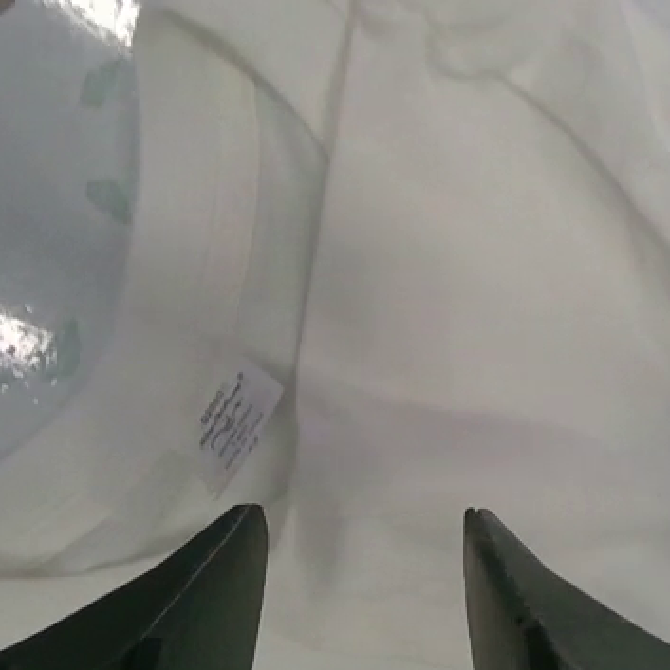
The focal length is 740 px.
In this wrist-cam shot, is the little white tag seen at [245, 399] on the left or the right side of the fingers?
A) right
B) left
B) left
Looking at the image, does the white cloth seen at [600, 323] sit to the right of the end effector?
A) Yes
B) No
A) Yes
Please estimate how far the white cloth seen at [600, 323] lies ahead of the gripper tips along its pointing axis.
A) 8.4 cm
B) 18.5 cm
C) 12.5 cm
A) 8.4 cm
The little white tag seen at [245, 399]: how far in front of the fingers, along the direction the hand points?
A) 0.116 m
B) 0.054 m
B) 0.054 m
